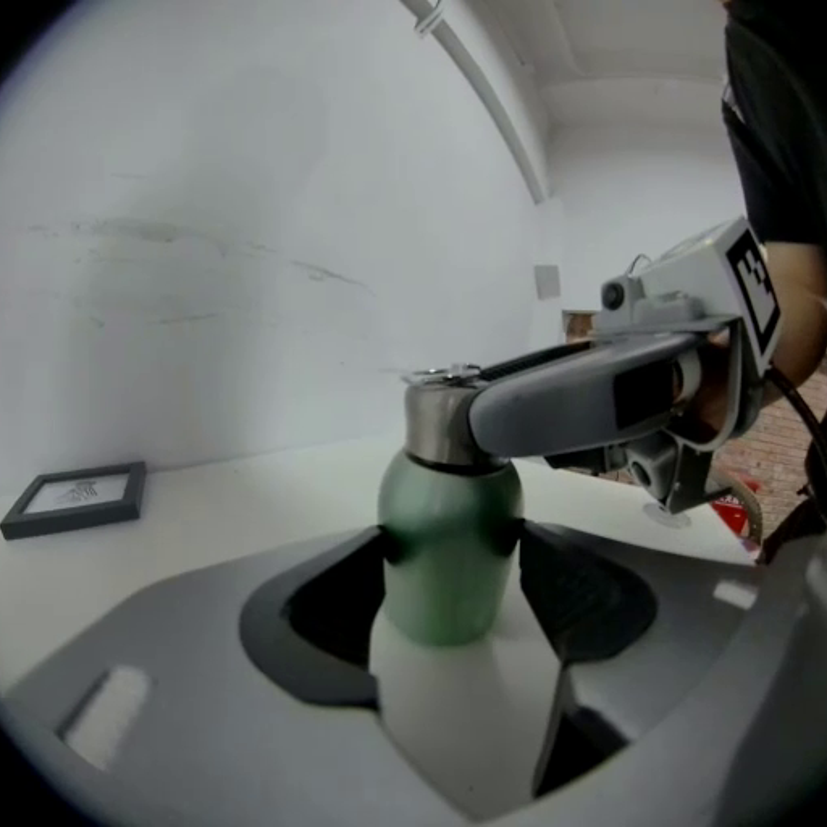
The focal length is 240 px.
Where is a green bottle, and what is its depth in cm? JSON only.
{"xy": [449, 501], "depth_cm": 9.4}
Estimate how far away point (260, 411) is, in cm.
30.5
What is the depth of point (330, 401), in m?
0.403
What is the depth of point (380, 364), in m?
0.483
